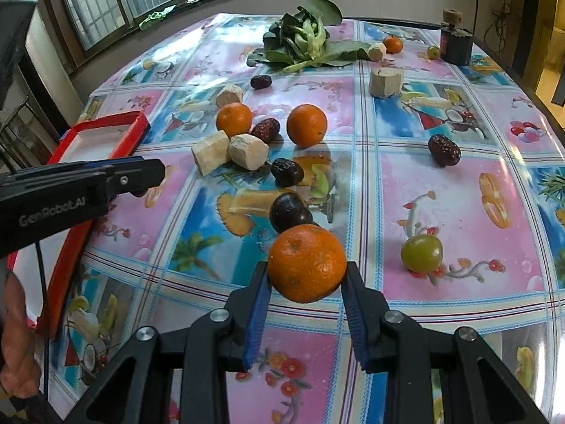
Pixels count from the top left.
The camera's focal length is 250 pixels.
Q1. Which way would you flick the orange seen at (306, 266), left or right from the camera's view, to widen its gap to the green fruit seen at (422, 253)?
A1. Left.

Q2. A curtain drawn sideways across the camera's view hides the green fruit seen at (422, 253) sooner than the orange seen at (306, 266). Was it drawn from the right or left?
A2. Right.

